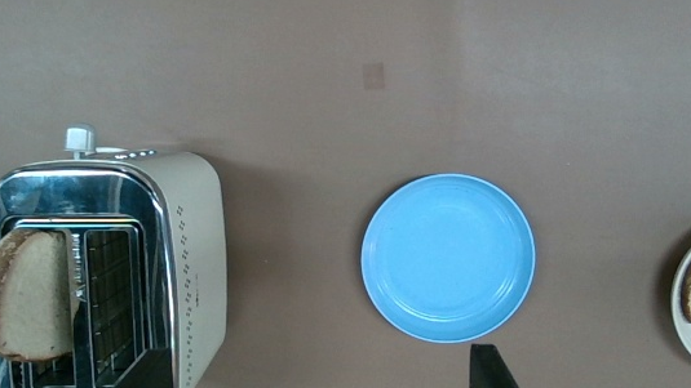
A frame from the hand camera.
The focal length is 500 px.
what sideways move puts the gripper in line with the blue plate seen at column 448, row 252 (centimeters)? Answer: Probably 11.7 cm right.
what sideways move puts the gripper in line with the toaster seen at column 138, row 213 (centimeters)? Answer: Probably 16.7 cm left.
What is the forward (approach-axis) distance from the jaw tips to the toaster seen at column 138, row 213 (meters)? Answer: 0.240 m along the approach axis.
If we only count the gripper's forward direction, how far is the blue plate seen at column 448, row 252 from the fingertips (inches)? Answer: About 16.4 in.
